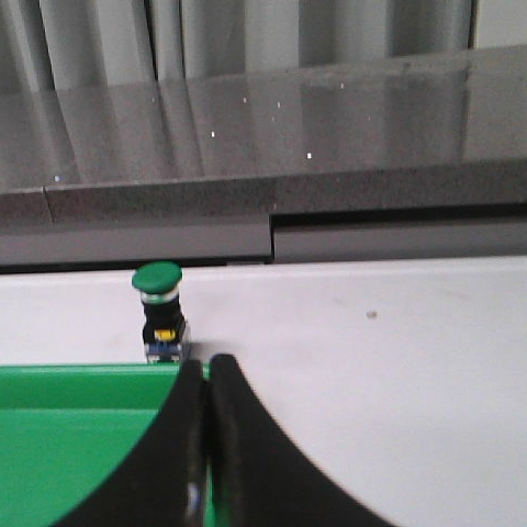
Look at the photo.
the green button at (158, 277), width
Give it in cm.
3.6cm

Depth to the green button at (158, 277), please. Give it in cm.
39.9cm

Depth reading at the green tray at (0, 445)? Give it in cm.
37.3cm

